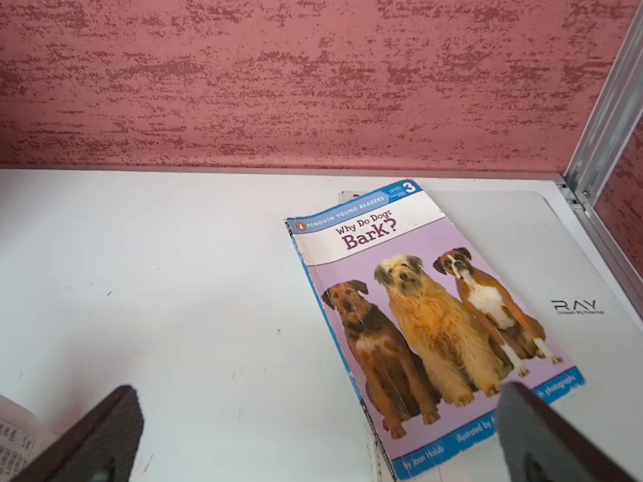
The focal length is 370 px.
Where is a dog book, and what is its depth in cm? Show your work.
Pixel: (436, 335)
Edge pixels: (380, 188), (492, 435)
Size in the image = √((492 - 380)² + (435 - 188)²) = 271 px
Actual size ≈ 22.8 cm
Distance = focal length · actual size / size in the image = 370 · 22.8 / 271 = 31.1 cm
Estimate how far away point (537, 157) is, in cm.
50.1
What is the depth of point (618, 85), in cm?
41.6
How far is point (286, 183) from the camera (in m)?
0.486
